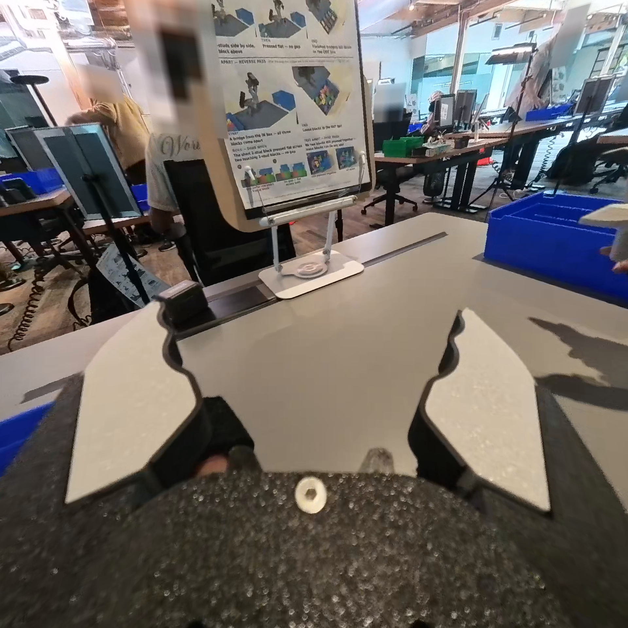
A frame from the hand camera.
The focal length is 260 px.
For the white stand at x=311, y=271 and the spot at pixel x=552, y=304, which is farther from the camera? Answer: white stand at x=311, y=271
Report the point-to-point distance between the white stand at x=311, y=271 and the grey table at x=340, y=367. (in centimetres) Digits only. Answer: 29.5
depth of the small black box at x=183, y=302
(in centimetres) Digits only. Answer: 50.6
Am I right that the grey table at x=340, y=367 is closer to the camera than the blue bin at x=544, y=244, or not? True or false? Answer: True.
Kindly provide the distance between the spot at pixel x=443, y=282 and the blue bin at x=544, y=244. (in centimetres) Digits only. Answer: 18.7
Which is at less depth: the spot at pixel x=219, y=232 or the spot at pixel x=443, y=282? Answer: spot at pixel x=443, y=282
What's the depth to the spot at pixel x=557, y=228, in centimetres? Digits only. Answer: 46.9
